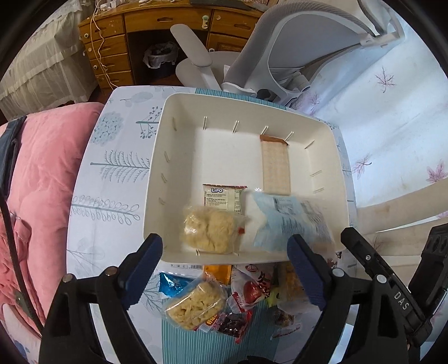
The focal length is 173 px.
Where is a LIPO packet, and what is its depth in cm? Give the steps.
Location: (224, 196)
Opposite edges: (204, 197), (240, 200)
Size in pixels = √((240 − 204)² + (200 − 197)²) = 36 px
Real size ≈ 5.9 cm
Depth = focal length × real size / size in pixels = 173 × 5.9 / 36 = 28.4 cm
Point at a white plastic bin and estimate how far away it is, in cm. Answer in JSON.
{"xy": [157, 174], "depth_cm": 22.8}
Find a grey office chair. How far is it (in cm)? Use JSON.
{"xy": [294, 56], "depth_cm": 37.2}
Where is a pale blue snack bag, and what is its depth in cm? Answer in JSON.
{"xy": [288, 221], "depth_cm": 23.9}
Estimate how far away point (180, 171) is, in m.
0.294
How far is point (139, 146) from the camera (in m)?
0.295
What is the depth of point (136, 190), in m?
0.275
